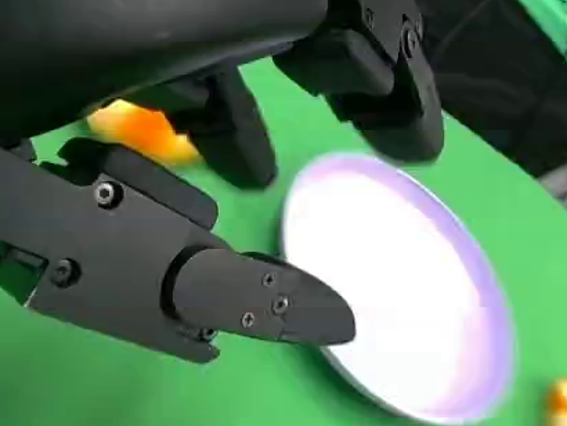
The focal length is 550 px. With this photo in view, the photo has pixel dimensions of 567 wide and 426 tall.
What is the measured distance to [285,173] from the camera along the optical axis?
378 millimetres

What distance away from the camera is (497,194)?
53.7 centimetres

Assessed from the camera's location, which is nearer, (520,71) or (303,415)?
(303,415)

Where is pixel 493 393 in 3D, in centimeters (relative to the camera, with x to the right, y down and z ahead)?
(13.2, 11.5, 33.9)

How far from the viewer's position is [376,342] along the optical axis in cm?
33.6

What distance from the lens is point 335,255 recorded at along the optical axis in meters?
0.358

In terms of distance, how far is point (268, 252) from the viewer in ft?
1.088

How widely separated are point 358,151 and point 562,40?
2.061 ft

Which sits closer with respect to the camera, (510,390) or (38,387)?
(38,387)

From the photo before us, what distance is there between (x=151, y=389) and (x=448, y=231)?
0.861 ft

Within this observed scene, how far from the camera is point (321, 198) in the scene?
1.233ft

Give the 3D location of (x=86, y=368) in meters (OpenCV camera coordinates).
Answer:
(-0.083, 0.066, 0.244)

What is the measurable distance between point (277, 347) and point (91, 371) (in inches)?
3.77

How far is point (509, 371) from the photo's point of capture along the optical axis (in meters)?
0.353

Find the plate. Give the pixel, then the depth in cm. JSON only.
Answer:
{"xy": [400, 306], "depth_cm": 36.6}

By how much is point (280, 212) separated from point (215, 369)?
0.377 feet

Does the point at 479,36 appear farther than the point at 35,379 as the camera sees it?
Yes

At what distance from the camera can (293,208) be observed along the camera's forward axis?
0.346 metres
